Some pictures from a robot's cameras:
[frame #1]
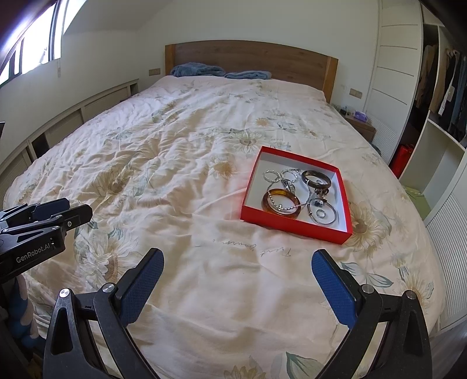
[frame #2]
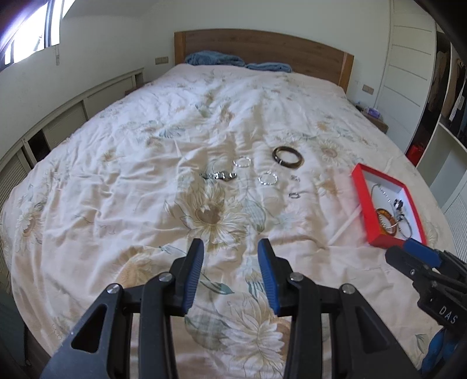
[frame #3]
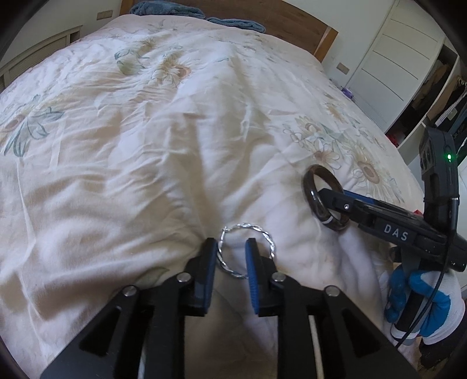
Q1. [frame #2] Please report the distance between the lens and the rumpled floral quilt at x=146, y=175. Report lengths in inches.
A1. The depth is 12.8 in.

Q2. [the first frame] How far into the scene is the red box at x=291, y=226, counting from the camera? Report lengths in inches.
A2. It's 11.2 in away.

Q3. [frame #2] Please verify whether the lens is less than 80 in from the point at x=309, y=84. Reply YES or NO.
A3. YES

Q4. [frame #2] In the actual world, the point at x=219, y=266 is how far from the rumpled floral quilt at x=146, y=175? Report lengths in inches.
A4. It's about 8.9 in.

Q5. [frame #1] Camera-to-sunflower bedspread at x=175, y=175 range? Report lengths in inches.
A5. Its depth is about 15.8 in.

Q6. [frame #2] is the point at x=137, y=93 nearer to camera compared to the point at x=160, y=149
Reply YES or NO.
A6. NO

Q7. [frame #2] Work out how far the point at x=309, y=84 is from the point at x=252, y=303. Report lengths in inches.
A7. 59.5 in

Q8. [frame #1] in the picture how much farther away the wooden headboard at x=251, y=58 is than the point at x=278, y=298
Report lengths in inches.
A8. 47.7 in.

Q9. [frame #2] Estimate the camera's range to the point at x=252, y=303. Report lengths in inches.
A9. 7.4 in from the camera.

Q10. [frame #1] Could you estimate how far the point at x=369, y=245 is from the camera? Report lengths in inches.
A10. Roughly 10.7 in from the viewpoint.

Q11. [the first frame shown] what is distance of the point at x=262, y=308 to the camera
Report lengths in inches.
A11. Close to 7.6 in.

